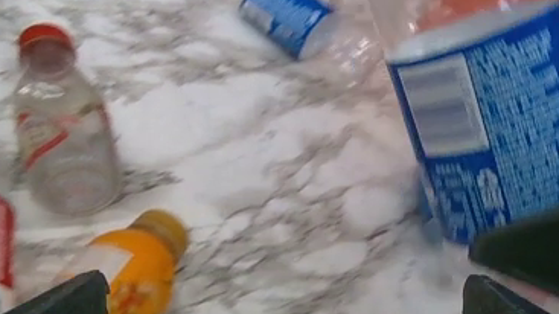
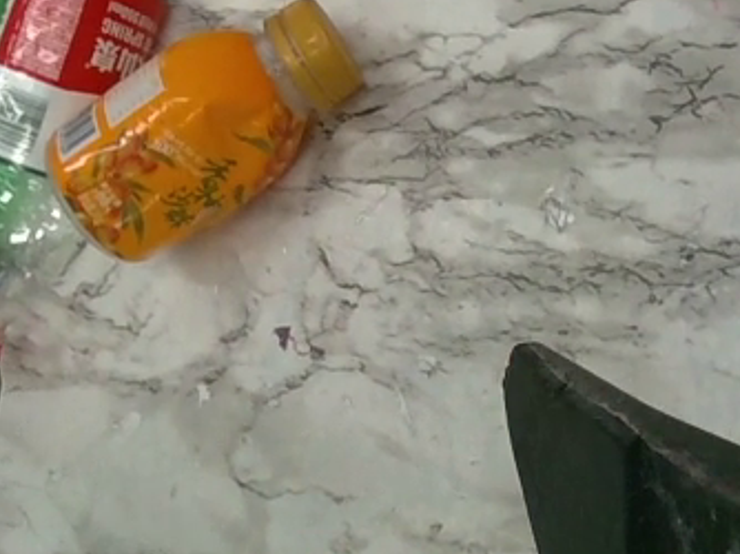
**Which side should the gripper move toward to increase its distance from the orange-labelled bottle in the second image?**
right

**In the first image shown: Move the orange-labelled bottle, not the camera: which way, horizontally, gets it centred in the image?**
right

